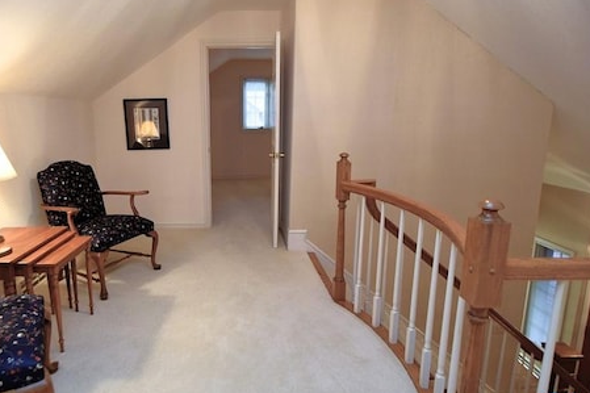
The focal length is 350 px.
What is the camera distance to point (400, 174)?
3.55m

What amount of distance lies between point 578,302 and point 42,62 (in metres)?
6.50

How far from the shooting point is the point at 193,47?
11.9ft

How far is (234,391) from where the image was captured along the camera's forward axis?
1.69m

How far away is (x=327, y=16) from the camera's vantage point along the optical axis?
314 cm

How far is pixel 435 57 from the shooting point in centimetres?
330

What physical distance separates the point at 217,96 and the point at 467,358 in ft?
20.6

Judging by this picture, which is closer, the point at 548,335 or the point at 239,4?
the point at 548,335

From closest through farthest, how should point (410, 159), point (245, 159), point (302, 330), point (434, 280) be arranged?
point (434, 280)
point (302, 330)
point (410, 159)
point (245, 159)

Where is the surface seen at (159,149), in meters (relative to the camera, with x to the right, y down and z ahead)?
(-1.56, -0.54, 3.80)

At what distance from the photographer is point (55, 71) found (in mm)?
2366

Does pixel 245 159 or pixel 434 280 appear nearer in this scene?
pixel 434 280

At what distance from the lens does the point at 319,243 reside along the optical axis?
3.55m

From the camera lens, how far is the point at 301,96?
324 centimetres

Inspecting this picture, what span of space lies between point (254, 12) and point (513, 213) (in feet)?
10.5

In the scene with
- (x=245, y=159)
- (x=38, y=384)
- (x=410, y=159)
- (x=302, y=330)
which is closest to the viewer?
(x=38, y=384)

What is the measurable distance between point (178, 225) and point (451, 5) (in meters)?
3.41

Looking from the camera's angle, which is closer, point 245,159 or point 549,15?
point 549,15

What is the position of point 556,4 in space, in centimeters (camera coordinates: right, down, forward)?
(151, -113, 223)

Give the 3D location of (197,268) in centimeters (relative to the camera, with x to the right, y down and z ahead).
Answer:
(-85, 61, 295)

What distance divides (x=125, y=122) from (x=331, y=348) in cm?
313

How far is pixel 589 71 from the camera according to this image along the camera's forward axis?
2604 millimetres

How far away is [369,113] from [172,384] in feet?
8.93
